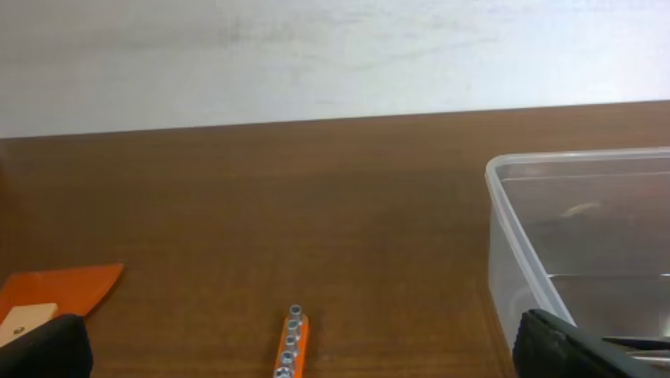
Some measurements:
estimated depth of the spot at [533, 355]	93 mm
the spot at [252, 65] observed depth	599 mm
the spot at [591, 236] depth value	332 mm
